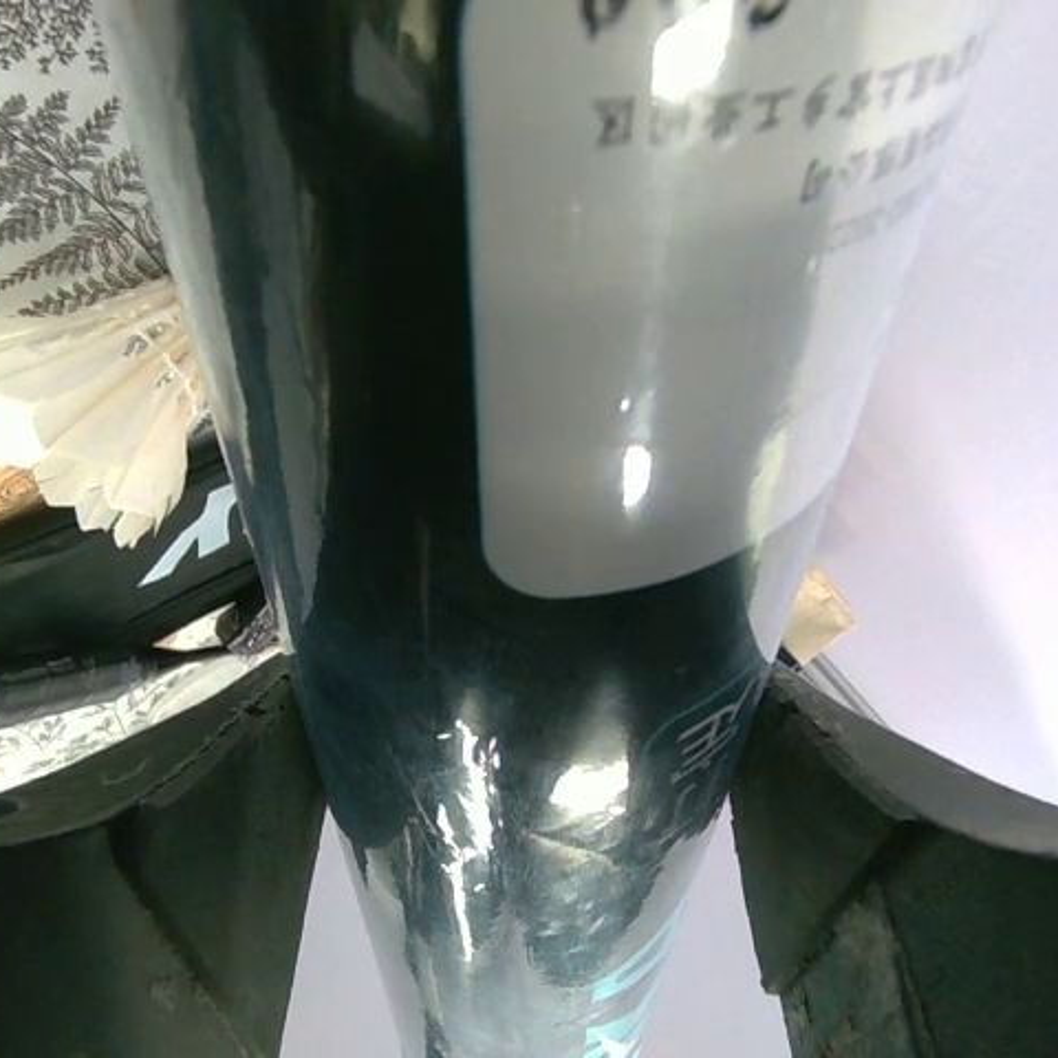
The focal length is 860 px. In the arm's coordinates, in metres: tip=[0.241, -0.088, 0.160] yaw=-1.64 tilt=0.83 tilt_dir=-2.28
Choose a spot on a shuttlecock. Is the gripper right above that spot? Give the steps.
Shuttlecock: at (109, 373)
Spot straight below the gripper: (56, 94)
Offset right in the picture ≈ -0.030 m (measured parallel to the ground, though from here the point appears right of the landing spot)
Offset up in the picture ≈ -0.035 m
Picture right, in the arm's axes = (cos(yaw), sin(yaw)) = (cos(-1.64), sin(-1.64)) = (-0.069, -0.998)
Picture up, in the arm's axes = (-sin(yaw), cos(yaw)) = (0.998, -0.069)
Move = offset right · picture right + offset up · picture up = -0.030 · (-0.069, -0.998) + (-0.035) · (0.998, -0.069) = (-0.033, 0.032) m
Goal = tip + move = (0.241, -0.088) + (-0.033, 0.032) = (0.208, -0.056) m
Length of the move = √((-0.033)² + 0.032²) = 0.046 m
Lined up (within 0.02 m)? 0.046 ≥ 0.02, so no
